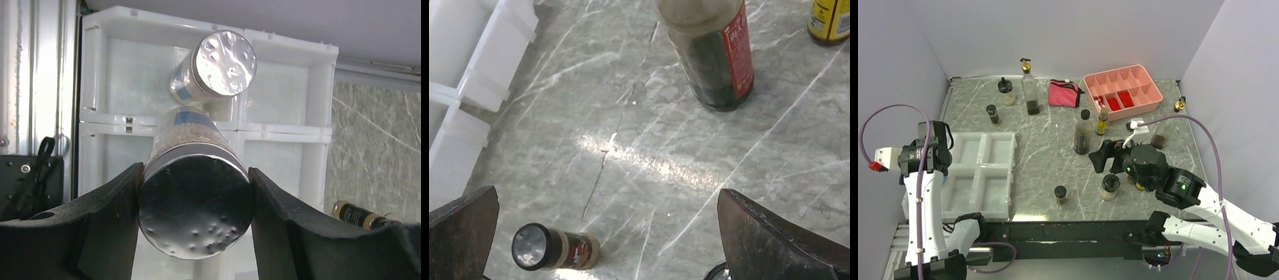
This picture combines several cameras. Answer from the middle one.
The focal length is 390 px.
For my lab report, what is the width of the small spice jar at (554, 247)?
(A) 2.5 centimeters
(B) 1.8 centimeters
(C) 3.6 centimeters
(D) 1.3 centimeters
(C)
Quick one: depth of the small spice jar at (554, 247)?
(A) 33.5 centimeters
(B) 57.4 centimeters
(A)
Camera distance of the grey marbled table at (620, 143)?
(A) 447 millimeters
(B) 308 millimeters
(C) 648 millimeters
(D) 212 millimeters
(A)
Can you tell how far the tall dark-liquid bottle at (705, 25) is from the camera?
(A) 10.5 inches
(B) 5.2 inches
(A)
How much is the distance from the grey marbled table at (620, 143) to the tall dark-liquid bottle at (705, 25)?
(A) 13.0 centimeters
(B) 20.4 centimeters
(B)
